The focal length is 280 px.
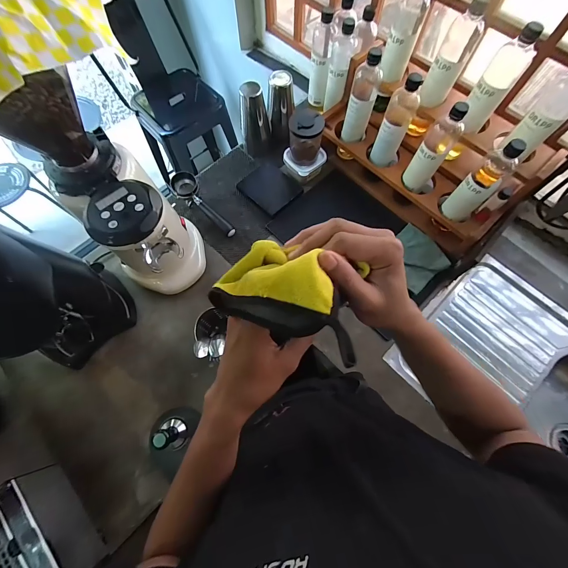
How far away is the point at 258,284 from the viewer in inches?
9.29

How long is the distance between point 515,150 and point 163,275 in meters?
0.804

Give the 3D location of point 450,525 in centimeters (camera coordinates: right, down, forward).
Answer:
(10.5, 15.2, 17.6)

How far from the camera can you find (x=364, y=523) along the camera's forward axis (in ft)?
0.609

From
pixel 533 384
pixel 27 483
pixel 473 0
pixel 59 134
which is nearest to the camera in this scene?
pixel 59 134

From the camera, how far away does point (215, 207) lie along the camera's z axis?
0.816 meters

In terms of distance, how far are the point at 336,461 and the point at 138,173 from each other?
1.736ft

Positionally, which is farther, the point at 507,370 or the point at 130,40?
the point at 130,40

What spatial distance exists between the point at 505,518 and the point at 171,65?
5.398 ft

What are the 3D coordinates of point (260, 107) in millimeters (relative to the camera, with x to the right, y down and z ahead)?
(-65, -490, 773)

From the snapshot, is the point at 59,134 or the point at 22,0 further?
the point at 59,134

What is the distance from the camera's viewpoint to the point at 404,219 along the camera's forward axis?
82.1cm

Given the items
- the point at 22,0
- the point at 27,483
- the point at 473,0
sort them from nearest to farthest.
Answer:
the point at 22,0 → the point at 27,483 → the point at 473,0

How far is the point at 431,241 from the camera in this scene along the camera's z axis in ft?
2.495

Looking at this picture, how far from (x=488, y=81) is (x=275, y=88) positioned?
507 millimetres

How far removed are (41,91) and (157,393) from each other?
1.925 ft

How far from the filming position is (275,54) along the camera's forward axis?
1081 mm

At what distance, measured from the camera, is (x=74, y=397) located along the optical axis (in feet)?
2.134

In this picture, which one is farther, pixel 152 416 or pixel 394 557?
pixel 152 416

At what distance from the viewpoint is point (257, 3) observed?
0.996 meters

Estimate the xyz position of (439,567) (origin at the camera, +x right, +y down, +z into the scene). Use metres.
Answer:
(0.086, 0.156, 0.153)

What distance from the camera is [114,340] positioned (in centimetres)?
68.8

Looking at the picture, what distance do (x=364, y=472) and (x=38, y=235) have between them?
2.383 metres
